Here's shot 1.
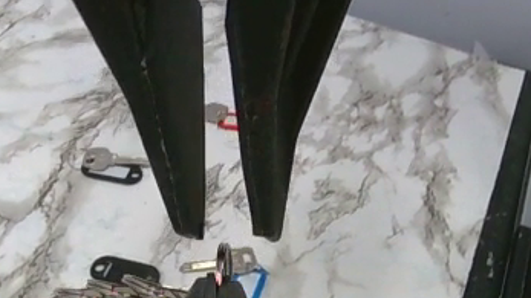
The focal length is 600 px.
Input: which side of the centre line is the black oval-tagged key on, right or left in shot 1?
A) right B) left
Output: B)
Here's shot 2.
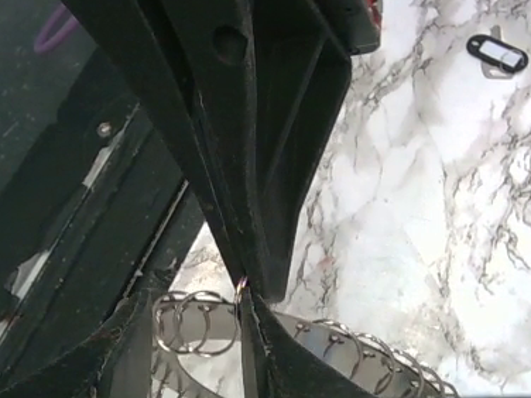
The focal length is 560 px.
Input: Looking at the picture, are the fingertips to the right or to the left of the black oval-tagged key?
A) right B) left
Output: B)
